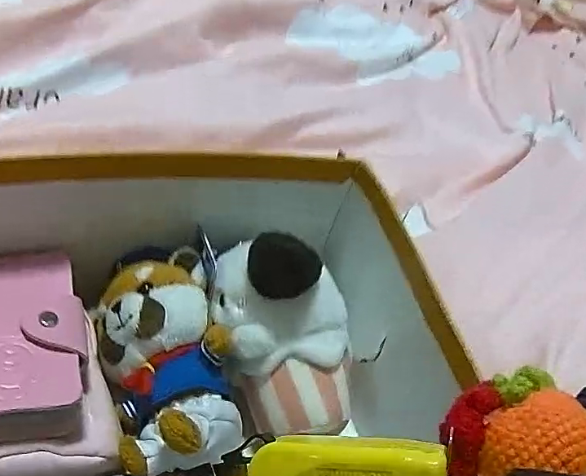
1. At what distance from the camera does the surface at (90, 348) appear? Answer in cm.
28.9 centimetres
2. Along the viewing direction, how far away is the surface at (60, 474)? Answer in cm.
23.6 centimetres
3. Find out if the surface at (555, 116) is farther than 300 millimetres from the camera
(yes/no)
yes
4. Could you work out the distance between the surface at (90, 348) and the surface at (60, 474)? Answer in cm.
7.0 centimetres
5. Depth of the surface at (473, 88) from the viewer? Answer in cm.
71.7 centimetres
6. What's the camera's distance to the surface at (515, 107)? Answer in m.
0.711 metres
